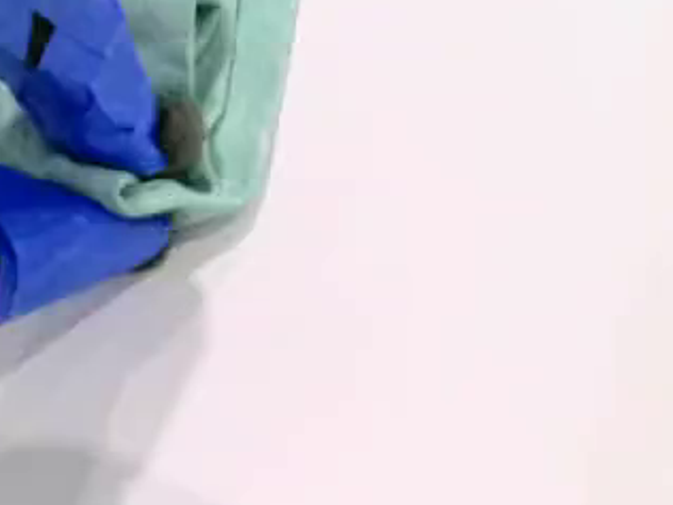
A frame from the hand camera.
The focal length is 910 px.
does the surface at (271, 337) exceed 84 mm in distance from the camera Yes.
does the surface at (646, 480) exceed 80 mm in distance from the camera Yes.
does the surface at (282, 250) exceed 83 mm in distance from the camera Yes.
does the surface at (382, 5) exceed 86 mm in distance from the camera Yes.
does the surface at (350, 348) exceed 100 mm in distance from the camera Yes.
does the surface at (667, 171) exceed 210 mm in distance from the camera No.
